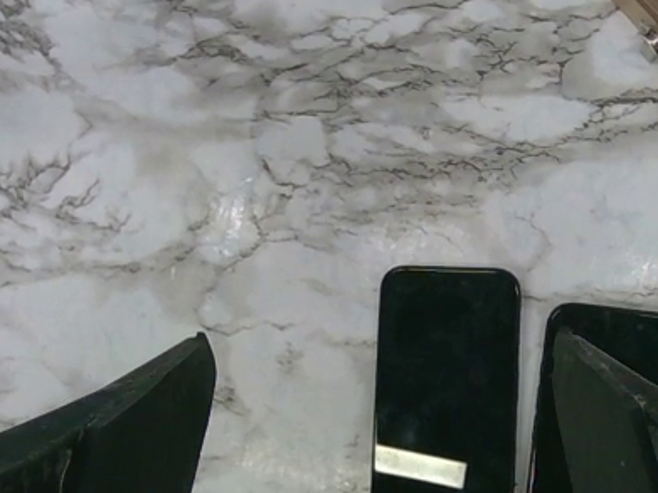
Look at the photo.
Out of pixel (615, 248) and pixel (150, 155), which one is the farther away?
A) pixel (150, 155)
B) pixel (615, 248)
A
What distance is pixel (529, 221) from the camera at?
A) 56.9 inches
B) 27.0 inches
C) 12.8 inches
C
Can you tell how far pixel (172, 201) is from the camera?
A) 23.5 inches
B) 15.6 inches
B
Compute the norm of the vector from pixel (615, 248) to pixel (241, 71).
A) 9.1 inches
B) 13.8 inches
A
What distance separates pixel (241, 71) from the camera?
A) 23.7 inches
B) 15.5 inches
B
Please give distance of pixel (529, 221) from pixel (172, 201).
A) 33.6 inches
B) 8.0 inches
C) 16.4 inches
D) 3.9 inches
B
Tell me the distance from the camera to pixel (450, 229).
A) 9.4 inches
B) 13.3 inches
B
How far is pixel (623, 443) from where the picture was taken?
A) 2.3 inches
B) 5.9 inches
C) 3.7 inches
D) 9.6 inches
C
